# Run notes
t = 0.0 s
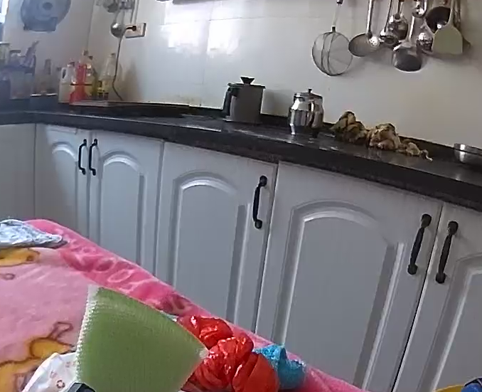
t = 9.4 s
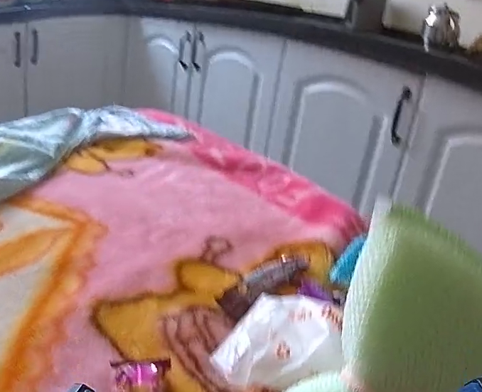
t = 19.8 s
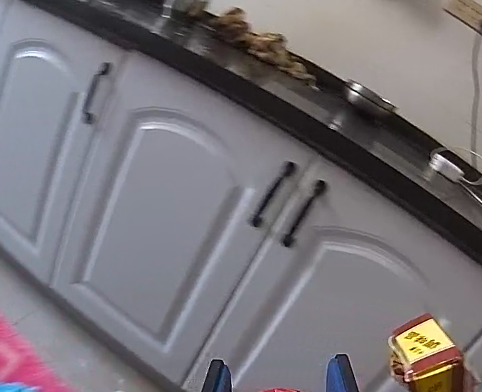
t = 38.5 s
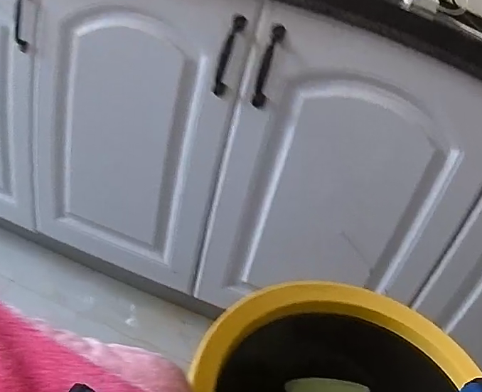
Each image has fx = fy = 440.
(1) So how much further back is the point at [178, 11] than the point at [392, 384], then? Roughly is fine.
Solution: Looks like 9 inches.
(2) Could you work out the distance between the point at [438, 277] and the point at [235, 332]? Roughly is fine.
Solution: Roughly 20 inches in a straight line.
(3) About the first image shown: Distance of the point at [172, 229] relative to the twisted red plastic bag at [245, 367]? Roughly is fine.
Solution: Straight line: 39 inches.
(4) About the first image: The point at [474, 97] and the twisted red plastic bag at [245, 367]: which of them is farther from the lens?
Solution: I think the point at [474, 97].
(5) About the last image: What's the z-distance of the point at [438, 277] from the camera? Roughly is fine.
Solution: Approximately 27 inches.
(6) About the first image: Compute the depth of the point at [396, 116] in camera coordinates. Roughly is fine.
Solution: Somewhere near 54 inches.
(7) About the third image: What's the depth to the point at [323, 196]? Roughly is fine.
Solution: 27 inches.
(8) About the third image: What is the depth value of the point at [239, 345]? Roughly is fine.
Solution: Close to 32 inches.
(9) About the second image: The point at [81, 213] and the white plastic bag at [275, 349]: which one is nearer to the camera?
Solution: The white plastic bag at [275, 349].
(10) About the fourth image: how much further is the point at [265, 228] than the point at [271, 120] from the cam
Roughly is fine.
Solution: 4 inches, approximately.
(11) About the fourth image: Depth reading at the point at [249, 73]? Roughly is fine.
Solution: Roughly 24 inches.
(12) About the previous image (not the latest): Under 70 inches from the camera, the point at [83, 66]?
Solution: Yep.
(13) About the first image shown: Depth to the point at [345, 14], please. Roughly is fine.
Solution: 57 inches, roughly.
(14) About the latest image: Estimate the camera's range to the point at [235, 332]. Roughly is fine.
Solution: It's roughly 12 inches from the lens.
